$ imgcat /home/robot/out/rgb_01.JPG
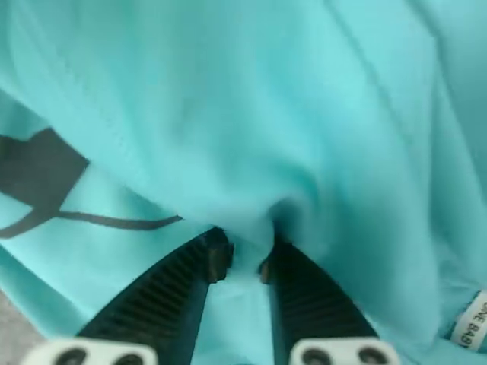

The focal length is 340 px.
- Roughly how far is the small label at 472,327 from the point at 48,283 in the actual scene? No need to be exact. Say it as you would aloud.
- One hundred seventy-eight millimetres.
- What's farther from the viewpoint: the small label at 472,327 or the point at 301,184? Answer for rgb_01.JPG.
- The small label at 472,327.
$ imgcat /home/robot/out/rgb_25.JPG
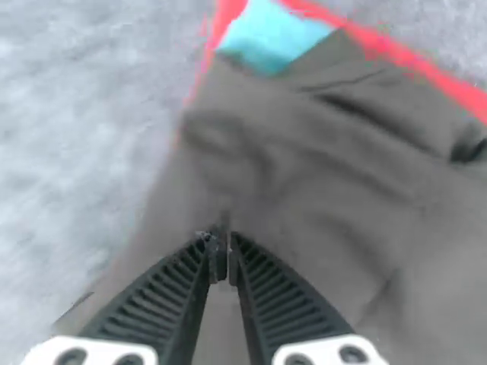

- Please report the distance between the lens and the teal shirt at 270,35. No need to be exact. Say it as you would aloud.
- One hundred sixty-four millimetres.
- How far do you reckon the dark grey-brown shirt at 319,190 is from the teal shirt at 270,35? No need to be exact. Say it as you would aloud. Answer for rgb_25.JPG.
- Seventy-eight millimetres.
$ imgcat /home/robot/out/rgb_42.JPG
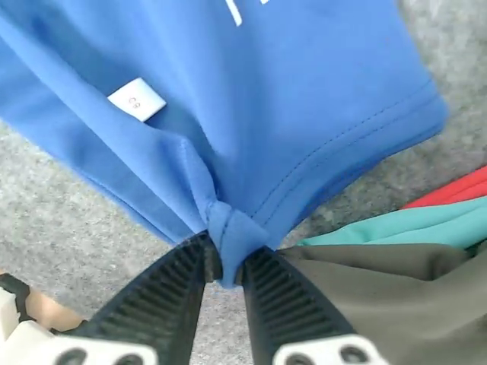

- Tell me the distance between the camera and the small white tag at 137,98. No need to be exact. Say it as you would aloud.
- One hundred forty-one millimetres.
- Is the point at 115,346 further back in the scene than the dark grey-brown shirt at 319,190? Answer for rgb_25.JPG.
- No.
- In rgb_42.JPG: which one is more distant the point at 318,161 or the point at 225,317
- The point at 225,317.
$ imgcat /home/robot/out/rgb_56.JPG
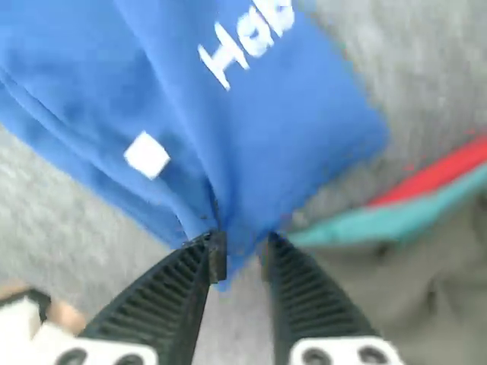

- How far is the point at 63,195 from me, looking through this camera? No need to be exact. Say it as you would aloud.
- Two hundred two millimetres.
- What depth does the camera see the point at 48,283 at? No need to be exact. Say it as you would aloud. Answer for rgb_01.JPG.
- One hundred forty millimetres.
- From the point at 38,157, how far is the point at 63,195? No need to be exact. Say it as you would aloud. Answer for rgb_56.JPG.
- Twenty-six millimetres.
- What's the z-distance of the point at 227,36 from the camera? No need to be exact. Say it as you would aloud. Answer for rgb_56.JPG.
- One hundred sixty-seven millimetres.
